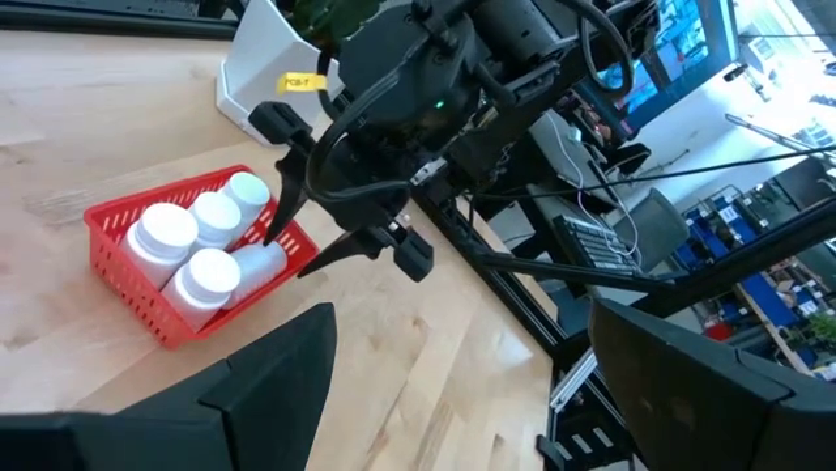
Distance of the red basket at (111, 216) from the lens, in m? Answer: Maybe 0.289 m.
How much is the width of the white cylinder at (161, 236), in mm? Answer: Just about 49 mm.
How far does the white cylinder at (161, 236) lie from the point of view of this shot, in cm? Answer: Somewhere near 28.5 cm.
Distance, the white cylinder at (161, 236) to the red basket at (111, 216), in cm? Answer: My estimate is 4.0 cm.
